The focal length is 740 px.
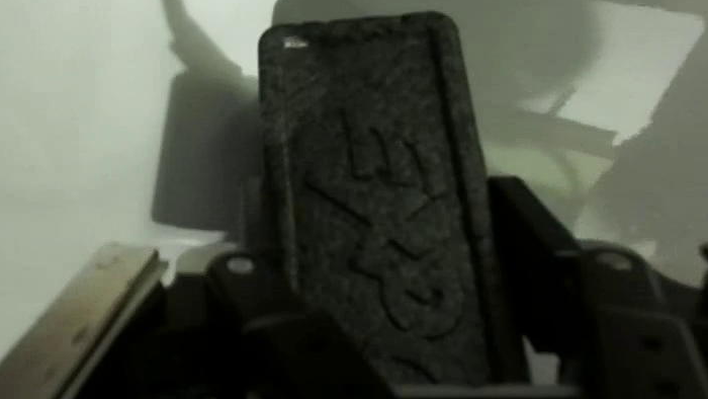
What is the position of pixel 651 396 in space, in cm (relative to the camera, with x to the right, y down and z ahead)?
(3.4, 2.3, 9.4)

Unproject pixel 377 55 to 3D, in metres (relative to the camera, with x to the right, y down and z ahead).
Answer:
(0.005, -0.033, 0.170)

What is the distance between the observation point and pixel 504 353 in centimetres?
14.8

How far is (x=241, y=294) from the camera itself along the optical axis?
11.3 cm

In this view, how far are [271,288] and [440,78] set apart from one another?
0.247 ft

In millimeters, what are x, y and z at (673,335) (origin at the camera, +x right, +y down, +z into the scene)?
(42, 18, 106)

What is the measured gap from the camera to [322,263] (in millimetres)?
150

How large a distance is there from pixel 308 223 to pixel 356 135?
0.02 metres

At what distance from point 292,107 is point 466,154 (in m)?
0.04

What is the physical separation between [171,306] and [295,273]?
34 mm

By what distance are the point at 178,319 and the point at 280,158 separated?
0.05 metres

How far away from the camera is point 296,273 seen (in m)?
0.15

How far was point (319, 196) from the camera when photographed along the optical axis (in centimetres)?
15.6

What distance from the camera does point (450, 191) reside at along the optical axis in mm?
161

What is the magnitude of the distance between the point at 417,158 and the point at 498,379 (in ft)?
0.15

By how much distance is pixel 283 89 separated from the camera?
0.539 feet

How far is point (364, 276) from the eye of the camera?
151mm

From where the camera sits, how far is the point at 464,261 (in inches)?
6.08
